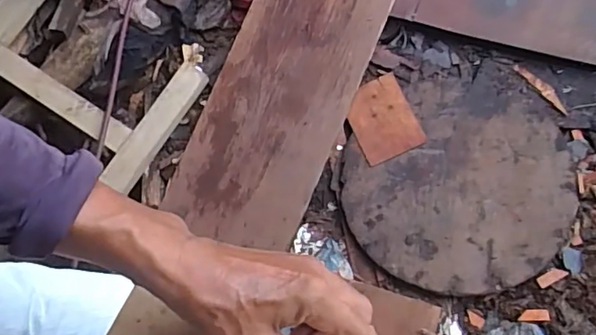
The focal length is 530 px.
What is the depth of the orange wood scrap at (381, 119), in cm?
119.0
